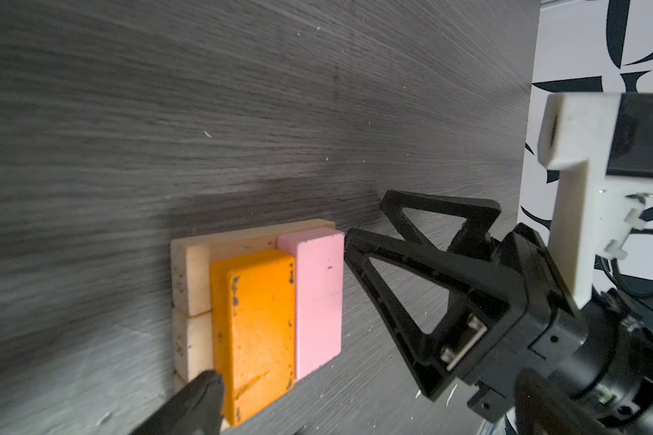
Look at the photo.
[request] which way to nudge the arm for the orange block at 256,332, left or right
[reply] Left
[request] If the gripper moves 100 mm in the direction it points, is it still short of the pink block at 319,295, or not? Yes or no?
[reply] No
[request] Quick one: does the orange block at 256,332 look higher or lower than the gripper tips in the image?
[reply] Higher
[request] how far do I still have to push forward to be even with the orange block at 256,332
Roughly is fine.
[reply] 23 mm
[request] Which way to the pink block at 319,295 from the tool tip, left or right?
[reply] Left
